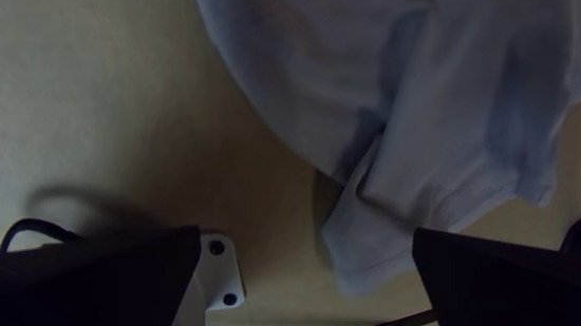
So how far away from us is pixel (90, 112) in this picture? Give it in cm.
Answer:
Approximately 13.7 centimetres.
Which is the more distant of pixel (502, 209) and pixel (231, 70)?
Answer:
Pixel (502, 209).
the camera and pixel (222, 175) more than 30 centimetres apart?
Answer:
No.
